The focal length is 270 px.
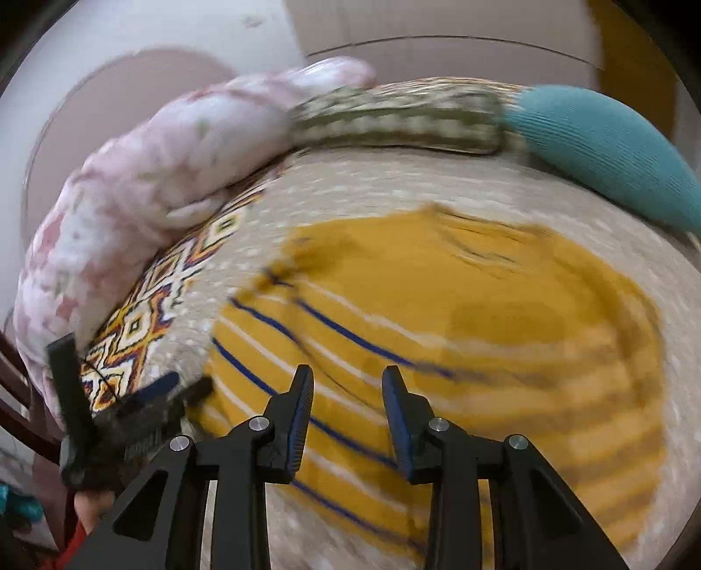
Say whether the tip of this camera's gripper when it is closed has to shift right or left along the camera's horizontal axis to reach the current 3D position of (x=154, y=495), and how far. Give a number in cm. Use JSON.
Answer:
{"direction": "left", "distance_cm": 5.6}

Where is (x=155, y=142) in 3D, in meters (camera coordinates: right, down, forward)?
(-0.325, -0.271, 0.312)

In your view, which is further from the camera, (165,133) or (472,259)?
(165,133)

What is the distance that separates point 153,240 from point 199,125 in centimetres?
23.0

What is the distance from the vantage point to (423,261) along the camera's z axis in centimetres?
23.6

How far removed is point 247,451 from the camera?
65 mm

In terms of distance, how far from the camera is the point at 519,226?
0.792ft

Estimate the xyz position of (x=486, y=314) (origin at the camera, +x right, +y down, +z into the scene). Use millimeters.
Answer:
(108, 9, 187)

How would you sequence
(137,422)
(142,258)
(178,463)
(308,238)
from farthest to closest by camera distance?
(142,258) → (308,238) → (137,422) → (178,463)

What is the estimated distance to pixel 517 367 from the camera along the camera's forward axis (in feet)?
0.51

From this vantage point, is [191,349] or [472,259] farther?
[191,349]

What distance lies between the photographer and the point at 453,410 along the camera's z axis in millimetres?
156

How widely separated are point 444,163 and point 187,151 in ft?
1.40

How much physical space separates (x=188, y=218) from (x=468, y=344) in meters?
0.48

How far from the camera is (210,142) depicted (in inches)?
14.69

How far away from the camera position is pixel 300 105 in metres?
0.43

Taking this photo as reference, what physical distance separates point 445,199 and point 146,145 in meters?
0.49

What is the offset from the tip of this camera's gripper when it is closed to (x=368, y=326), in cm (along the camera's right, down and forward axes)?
(1.6, -1.8, 7.5)

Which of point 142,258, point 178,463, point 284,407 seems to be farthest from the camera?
point 142,258

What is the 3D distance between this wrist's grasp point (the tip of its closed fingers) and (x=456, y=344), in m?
0.09

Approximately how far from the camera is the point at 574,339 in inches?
5.80

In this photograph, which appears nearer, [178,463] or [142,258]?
[178,463]

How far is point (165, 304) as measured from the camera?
33.3 cm

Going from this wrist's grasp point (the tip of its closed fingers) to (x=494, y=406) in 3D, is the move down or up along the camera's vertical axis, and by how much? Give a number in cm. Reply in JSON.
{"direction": "down", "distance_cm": 3.3}

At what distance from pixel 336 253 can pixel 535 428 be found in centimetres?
23.0

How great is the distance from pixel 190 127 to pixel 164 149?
6.1 centimetres

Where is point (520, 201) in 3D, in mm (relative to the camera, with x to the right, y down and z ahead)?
(222, -127, 272)
